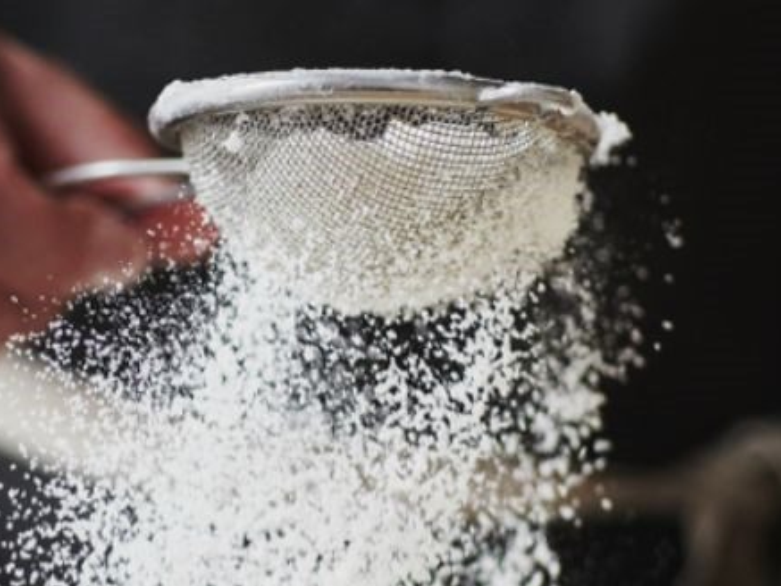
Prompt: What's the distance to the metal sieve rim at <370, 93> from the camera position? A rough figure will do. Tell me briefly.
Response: Roughly 591 mm.

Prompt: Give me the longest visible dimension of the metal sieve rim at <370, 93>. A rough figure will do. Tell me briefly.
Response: close to 90 mm

